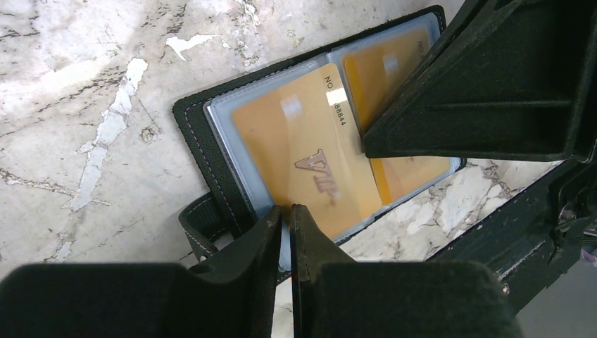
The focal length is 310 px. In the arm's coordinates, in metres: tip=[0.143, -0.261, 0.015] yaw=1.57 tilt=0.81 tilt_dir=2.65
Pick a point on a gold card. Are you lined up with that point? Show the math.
Gold card: pixel (297, 129)
Going straight down, the gripper lands at: (279, 206)
Gap right in the image: about 0.005 m
Gap up in the image: about 0.039 m
Image right, in the arm's axes = (cos(yaw), sin(yaw)) = (cos(1.57), sin(1.57)) = (0.001, 1.000)
Image up, in the arm's axes = (-sin(yaw), cos(yaw)) = (-1.000, 0.001)
Move = gap right * image right + gap up * image up = 0.005 * (0.001, 1.000) + 0.039 * (-1.000, 0.001) = (-0.039, 0.005) m
Target = tip + move = (0.143, -0.261) + (-0.039, 0.005) = (0.104, -0.256) m
Distance to move = sqrt((-0.039)^2 + 0.005^2) = 0.039 m
Lined up (within 0.02 m)? 0.039 >= 0.02, so no
